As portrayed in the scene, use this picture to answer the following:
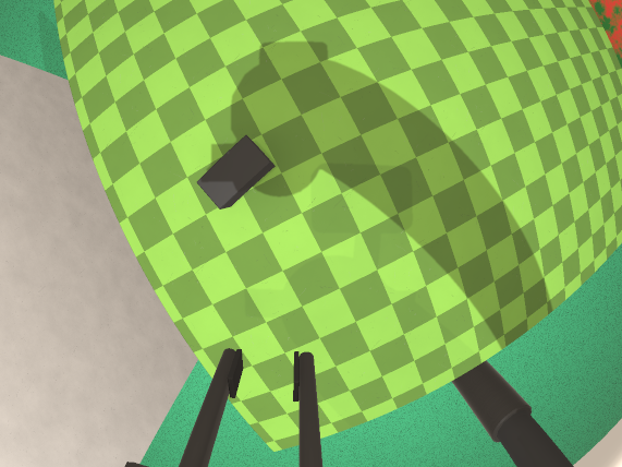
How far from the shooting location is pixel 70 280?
490mm

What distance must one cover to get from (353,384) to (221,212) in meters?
0.263

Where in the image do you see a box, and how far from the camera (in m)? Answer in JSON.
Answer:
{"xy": [235, 172], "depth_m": 0.244}

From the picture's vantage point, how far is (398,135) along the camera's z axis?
28.5 centimetres

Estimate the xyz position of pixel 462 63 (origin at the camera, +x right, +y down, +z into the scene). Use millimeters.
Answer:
(183, -203, 272)

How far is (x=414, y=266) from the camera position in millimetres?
307

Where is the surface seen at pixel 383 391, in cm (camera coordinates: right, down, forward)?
(9.8, 20.6, 33.2)

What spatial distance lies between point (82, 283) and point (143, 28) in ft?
1.878

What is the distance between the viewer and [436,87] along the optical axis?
0.277 m

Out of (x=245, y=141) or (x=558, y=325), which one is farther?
(x=558, y=325)

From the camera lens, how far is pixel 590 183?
29.8cm

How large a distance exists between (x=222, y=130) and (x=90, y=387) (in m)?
0.568

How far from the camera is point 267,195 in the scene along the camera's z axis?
0.952ft

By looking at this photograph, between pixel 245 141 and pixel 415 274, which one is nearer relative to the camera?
pixel 245 141

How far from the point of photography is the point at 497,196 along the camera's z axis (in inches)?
11.71

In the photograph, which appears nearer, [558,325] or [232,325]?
[232,325]

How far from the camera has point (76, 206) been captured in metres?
0.600

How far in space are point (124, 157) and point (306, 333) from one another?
11.59 inches
